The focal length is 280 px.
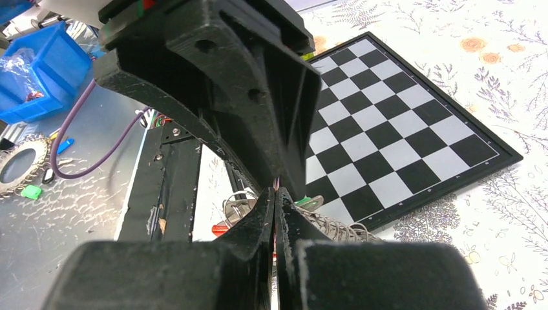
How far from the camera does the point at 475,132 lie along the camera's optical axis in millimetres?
332

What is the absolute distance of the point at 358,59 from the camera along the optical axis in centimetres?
46.0

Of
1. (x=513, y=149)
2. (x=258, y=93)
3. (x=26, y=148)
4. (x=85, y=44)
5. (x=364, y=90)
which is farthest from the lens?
(x=85, y=44)

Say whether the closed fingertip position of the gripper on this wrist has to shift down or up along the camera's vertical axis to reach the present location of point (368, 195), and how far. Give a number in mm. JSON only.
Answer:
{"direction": "down", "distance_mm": 25}

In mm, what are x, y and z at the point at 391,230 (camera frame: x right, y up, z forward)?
(131, -82, 317)

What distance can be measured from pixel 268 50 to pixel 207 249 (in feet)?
0.371

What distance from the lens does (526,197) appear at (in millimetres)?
297

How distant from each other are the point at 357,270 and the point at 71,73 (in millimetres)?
887

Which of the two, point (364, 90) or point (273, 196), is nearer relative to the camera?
point (273, 196)

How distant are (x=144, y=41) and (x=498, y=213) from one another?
0.360m

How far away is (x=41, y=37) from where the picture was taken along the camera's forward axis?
71.8 cm

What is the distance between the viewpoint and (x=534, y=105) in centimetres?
35.2

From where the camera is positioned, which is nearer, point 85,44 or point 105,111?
point 105,111

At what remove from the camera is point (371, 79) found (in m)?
0.427

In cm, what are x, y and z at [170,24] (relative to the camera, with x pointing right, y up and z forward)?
(-3.8, 4.8, 9.9)

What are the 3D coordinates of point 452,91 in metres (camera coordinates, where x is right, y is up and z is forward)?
(0.253, 0.096, 0.398)

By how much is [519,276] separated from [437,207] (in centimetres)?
9.1

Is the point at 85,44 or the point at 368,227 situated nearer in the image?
the point at 368,227

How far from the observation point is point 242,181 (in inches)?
15.36

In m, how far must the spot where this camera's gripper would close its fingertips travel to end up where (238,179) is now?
0.250

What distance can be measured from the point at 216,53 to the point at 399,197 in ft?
0.910

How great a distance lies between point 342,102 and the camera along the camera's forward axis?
41.6cm

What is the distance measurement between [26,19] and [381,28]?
1346 millimetres

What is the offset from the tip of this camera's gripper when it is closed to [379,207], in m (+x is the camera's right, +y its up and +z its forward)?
(0.117, -0.038, 0.165)

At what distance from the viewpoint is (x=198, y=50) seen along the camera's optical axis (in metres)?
0.103

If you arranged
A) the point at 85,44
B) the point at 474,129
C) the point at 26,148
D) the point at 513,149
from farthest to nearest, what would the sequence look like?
the point at 85,44
the point at 26,148
the point at 474,129
the point at 513,149

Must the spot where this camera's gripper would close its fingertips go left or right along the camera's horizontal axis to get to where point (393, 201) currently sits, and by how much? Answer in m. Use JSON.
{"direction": "right", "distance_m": 0.133}
